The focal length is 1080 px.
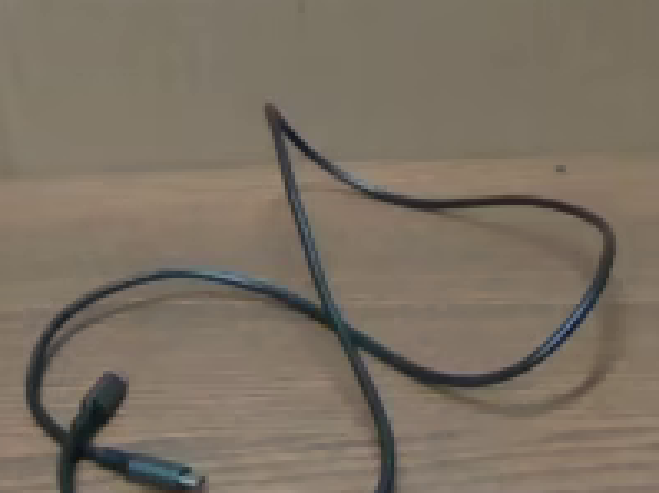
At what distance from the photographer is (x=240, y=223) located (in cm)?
56.9

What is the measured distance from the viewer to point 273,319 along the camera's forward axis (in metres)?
0.484

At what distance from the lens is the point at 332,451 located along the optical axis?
0.402 meters

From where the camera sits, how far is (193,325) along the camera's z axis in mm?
480

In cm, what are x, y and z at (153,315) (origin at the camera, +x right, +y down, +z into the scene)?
(-8.1, 3.1, 49.0)

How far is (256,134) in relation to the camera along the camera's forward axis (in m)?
0.628

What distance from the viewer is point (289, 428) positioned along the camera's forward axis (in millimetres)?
415

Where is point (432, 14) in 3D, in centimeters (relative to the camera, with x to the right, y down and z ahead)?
(5.7, -13.0, 59.8)

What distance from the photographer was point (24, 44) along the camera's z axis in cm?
60.2

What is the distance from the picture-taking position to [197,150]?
632 millimetres

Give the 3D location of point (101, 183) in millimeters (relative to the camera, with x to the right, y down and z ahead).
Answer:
(-133, -37, 619)

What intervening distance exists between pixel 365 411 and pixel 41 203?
0.265 m

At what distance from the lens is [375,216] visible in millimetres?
572

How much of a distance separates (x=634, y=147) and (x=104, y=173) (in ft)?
1.024
